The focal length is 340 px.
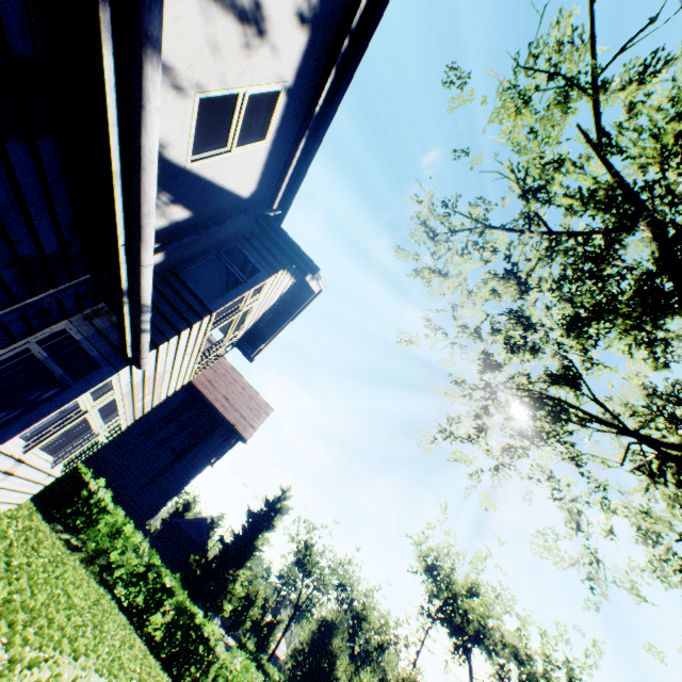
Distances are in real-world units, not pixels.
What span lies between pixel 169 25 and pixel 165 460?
56.4 ft

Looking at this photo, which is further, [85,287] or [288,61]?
[85,287]

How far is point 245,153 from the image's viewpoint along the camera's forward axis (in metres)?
5.38

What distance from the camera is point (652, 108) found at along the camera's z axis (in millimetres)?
7797

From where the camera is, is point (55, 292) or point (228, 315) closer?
point (55, 292)

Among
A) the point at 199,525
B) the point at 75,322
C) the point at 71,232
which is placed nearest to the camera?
the point at 71,232

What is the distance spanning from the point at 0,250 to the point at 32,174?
3.29ft

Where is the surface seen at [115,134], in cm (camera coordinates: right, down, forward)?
(-145, -132, 219)

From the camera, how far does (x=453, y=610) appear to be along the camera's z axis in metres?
30.6

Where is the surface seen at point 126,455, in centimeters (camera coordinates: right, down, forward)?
(-988, 527, 1569)

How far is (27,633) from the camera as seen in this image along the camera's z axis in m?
4.46

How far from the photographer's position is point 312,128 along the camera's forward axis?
574 centimetres

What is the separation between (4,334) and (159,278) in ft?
7.71

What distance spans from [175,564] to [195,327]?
3878 cm

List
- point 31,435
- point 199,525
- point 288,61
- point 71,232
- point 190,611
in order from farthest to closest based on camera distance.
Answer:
point 199,525, point 190,611, point 31,435, point 288,61, point 71,232

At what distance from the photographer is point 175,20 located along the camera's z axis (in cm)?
308

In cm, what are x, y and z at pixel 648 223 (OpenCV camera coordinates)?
(729, -279, 809)

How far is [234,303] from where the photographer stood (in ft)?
34.6

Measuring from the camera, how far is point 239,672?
1148 centimetres

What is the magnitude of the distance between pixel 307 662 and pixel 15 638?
2288 cm

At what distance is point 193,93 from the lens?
3812 mm

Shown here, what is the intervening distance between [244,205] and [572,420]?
1361 centimetres

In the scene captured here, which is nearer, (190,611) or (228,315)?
(228,315)
